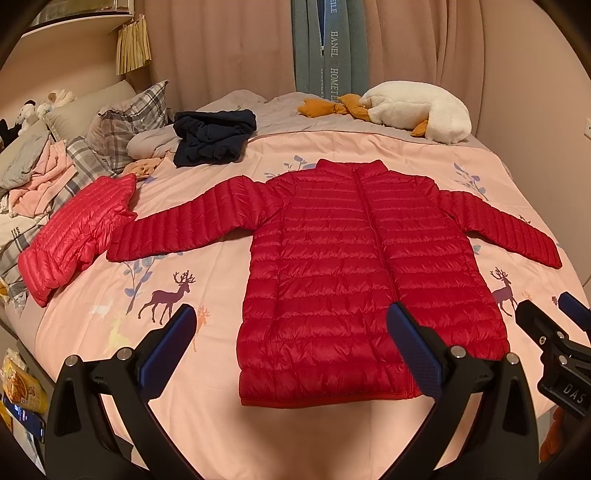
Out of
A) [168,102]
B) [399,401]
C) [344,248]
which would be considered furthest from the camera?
[168,102]

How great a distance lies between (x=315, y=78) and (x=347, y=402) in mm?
1489

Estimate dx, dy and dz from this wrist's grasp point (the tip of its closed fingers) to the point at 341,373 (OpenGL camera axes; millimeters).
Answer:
(54, -112, -85)

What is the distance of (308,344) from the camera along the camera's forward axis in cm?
24.3

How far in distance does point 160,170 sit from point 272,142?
16.81 inches

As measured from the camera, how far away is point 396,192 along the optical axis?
1.580 ft

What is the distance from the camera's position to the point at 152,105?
907 mm

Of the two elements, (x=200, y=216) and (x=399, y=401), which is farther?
(x=200, y=216)

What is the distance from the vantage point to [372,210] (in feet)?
1.46

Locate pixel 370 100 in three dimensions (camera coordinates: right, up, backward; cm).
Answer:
(31.5, 57.1, -76.4)

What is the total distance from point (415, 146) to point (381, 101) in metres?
0.25

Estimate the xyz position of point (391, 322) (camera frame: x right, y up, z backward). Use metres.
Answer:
(0.048, -0.041, -0.100)

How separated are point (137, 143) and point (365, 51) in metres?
1.30

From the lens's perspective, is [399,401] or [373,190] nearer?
[399,401]

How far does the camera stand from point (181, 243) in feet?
1.39

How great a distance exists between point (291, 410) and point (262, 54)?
1576 millimetres

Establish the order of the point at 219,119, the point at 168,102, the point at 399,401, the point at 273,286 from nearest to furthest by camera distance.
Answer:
the point at 399,401 < the point at 273,286 < the point at 219,119 < the point at 168,102

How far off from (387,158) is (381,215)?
345 mm

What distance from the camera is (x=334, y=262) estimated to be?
34.2 cm

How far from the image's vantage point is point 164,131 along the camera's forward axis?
2.586 feet

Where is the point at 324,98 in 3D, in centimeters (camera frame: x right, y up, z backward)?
(19.7, 89.8, -123.7)

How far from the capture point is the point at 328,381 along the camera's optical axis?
212 millimetres

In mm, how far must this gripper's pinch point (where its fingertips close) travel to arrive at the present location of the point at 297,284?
192

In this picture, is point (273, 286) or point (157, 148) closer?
point (273, 286)

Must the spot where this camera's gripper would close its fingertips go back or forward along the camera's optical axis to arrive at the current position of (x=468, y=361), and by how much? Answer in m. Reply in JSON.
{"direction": "back", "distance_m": 0.076}

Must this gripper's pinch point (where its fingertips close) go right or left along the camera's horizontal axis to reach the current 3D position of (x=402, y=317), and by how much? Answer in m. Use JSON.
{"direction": "right", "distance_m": 0.050}

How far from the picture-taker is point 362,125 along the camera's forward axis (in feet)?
2.39
